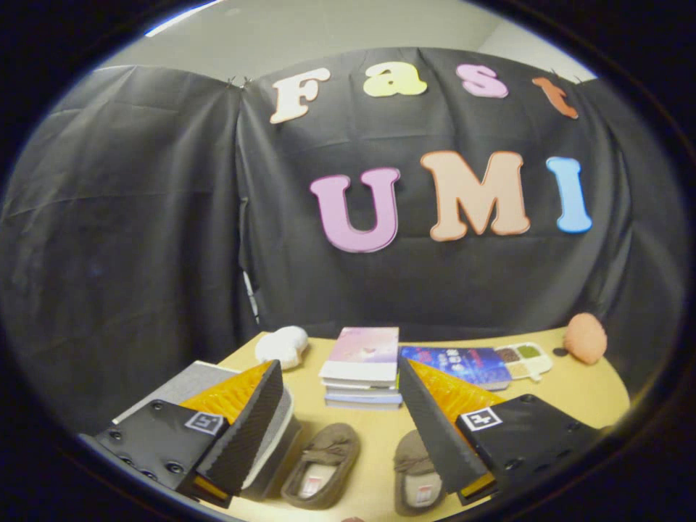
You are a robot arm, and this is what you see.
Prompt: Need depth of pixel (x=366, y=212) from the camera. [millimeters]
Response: 785 mm

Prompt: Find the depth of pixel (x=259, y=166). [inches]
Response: 33.8 in

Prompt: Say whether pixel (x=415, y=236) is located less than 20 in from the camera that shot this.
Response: No

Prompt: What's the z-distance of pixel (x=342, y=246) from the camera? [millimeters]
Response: 836 mm

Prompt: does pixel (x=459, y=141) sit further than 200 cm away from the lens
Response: No

